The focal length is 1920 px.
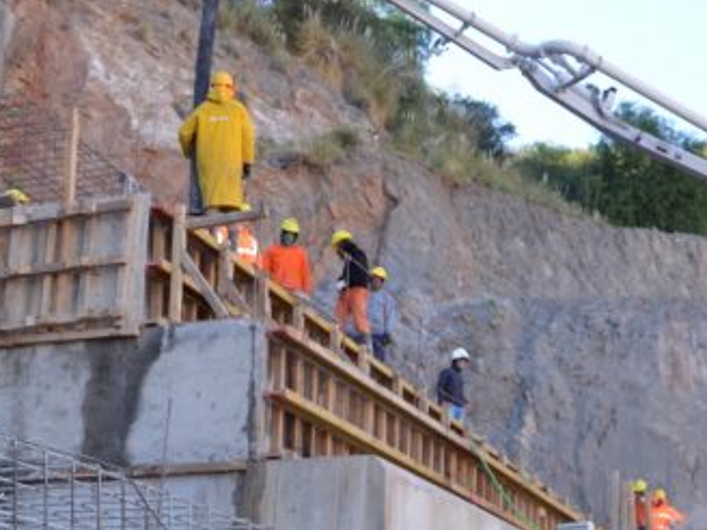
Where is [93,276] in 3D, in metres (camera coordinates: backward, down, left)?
(-16.43, 0.10, 2.19)

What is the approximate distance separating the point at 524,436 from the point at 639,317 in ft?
12.6

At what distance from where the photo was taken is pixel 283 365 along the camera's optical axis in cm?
1606

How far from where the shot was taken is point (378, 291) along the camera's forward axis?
25.2 metres

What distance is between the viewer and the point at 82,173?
28.3 m

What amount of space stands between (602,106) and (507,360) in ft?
42.9

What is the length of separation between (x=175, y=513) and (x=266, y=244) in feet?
58.8

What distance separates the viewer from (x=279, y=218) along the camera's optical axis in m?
32.2

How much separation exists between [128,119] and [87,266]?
15207mm

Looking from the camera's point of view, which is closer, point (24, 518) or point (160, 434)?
point (24, 518)

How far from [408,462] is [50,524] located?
22.9 ft

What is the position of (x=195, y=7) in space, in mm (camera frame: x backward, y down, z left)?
(-35922, -4752, 2912)

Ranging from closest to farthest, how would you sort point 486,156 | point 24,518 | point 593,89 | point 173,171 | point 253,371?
point 24,518, point 253,371, point 593,89, point 173,171, point 486,156

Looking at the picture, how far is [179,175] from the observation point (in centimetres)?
3128

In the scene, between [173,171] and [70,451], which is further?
[173,171]

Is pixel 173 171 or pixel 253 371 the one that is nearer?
pixel 253 371

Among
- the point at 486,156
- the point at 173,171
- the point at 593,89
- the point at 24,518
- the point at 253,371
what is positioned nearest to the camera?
the point at 24,518

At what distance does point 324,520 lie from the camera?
1487cm

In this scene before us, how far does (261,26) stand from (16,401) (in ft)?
69.3

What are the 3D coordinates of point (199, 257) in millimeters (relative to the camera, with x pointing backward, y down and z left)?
(-17510, -66, 1390)

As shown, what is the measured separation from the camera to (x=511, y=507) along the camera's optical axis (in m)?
21.7

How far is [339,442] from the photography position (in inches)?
679

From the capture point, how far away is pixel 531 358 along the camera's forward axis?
3417 centimetres
